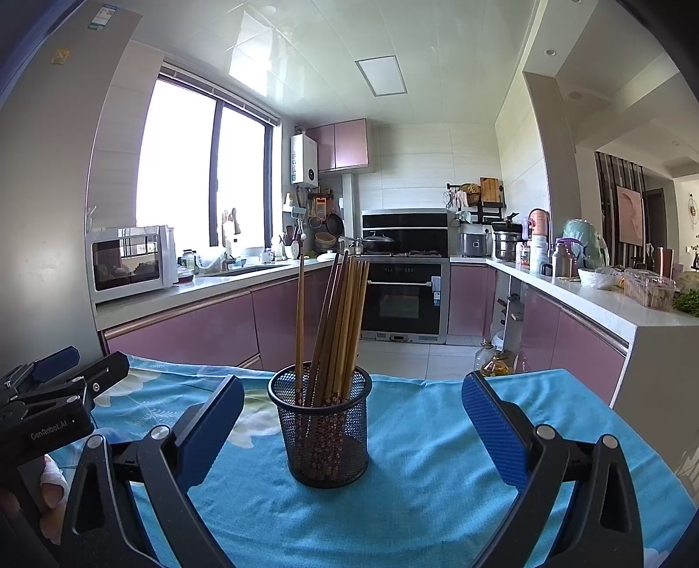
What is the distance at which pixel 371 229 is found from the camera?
2.761 meters

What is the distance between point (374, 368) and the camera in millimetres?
2006

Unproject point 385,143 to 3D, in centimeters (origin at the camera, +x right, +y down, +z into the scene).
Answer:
(39.1, -178.3, 262.6)

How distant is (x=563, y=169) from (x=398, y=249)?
1.752 m

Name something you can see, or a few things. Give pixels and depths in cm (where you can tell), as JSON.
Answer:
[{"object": "mesh cup", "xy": [325, 430]}, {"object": "counter", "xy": [437, 458], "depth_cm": 23.2}, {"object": "chopsticks", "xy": [336, 332], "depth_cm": 26.3}]

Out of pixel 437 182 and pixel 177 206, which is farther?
pixel 437 182

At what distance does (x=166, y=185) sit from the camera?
1.259 meters

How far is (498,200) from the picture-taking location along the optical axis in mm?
2343

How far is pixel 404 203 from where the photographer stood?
2728mm

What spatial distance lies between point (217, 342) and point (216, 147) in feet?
5.118

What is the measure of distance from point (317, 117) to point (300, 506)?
119.03 inches

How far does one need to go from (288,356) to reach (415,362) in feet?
3.398

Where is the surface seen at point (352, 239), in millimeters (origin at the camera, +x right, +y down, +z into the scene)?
(21, -670, 2792)

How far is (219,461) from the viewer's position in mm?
228

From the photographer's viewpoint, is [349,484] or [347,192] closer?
[349,484]

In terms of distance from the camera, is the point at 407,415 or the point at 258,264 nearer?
the point at 407,415

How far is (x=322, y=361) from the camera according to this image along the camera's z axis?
253mm

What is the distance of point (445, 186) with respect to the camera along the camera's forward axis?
2539 mm
